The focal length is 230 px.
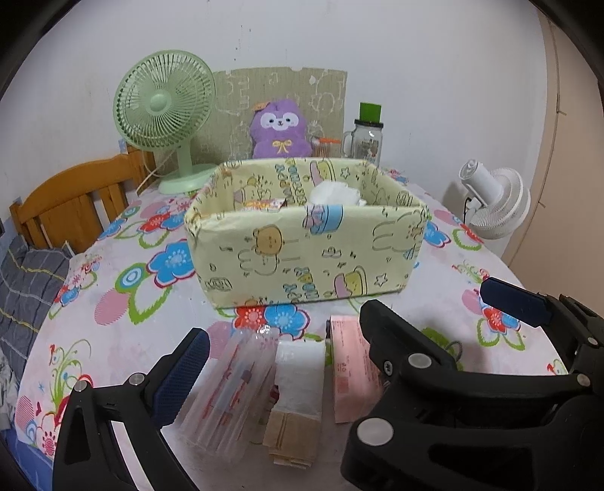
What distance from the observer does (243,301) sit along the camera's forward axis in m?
0.200

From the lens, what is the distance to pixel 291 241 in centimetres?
16.3

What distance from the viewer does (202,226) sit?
0.143m

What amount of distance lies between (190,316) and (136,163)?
573 mm

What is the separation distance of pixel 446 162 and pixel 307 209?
0.797m

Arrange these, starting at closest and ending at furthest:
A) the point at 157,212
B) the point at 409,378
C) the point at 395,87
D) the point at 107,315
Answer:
the point at 409,378
the point at 107,315
the point at 157,212
the point at 395,87

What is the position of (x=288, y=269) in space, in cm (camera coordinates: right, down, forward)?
(-1.2, 0.4, 18.1)

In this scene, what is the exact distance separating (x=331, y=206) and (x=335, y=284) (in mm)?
74

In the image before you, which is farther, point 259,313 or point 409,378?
point 259,313

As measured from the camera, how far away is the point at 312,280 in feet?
0.636

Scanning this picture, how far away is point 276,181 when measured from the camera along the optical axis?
27.9 cm

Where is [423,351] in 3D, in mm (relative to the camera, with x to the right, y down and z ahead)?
(36, 27, 61)

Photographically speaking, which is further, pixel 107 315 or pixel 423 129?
pixel 423 129

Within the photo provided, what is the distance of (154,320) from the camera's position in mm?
192

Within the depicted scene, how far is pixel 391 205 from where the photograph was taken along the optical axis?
0.725 ft

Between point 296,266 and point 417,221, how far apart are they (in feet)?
0.347

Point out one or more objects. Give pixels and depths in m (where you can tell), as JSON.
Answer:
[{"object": "white folded cloth", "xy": [334, 193], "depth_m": 0.250}, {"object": "white-and-tan folded cloth", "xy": [298, 393], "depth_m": 0.138}, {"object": "clear plastic pack", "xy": [234, 389]}, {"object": "purple plush", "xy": [281, 130], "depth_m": 0.468}, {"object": "pink packet", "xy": [349, 374], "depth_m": 0.154}, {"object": "green fan", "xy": [166, 113], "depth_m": 0.303}]

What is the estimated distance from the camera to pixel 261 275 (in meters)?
0.180
